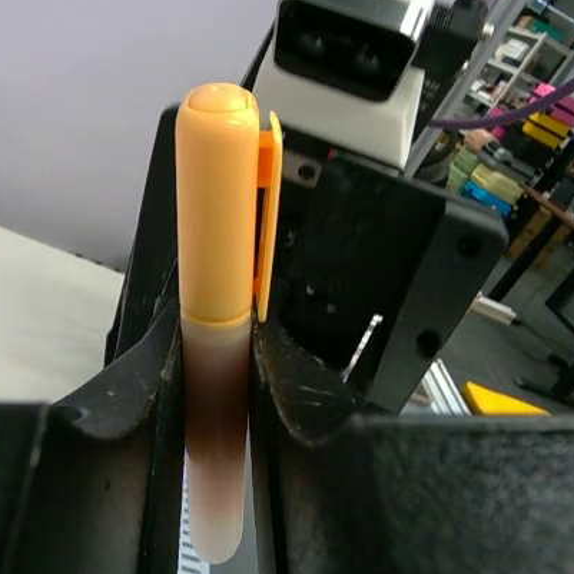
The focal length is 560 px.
How wide should I open the fingers to get around the yellow-orange pen cap at pixel (218,126)?
13 mm
How long is it, the yellow-orange pen cap at pixel (218,126)?
A. 17 mm
B. 43 mm
C. 69 mm
D. 27 mm
B
What depth does the camera see the orange pen at?
A. 90 mm
B. 60 mm
A
